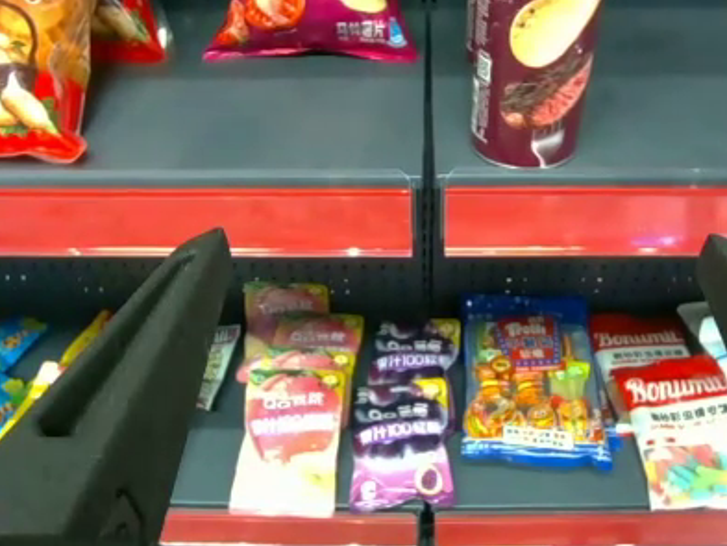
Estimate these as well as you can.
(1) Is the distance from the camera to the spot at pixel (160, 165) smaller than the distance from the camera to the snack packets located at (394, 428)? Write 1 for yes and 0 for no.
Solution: 1
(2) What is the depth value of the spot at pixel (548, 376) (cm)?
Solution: Roughly 68.5 centimetres.
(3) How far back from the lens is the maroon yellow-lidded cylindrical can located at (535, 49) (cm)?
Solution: Roughly 30.2 centimetres.
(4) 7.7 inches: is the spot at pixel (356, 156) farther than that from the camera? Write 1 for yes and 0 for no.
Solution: 1
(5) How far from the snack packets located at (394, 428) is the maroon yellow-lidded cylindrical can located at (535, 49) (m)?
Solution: Roughly 0.471 metres.
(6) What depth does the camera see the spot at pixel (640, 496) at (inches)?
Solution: Roughly 23.8 inches.
